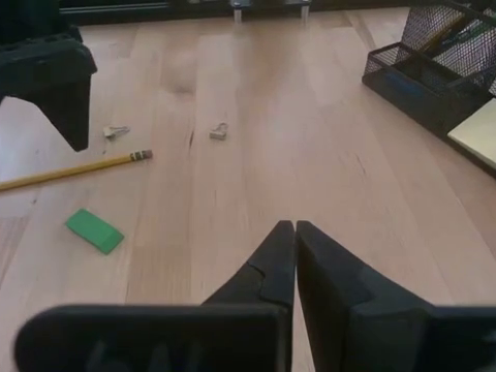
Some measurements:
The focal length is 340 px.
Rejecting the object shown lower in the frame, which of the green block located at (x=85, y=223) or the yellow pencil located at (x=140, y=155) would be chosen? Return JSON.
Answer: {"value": "the yellow pencil"}
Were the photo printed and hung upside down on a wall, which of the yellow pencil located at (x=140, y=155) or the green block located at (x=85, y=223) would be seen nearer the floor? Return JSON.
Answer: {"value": "the yellow pencil"}
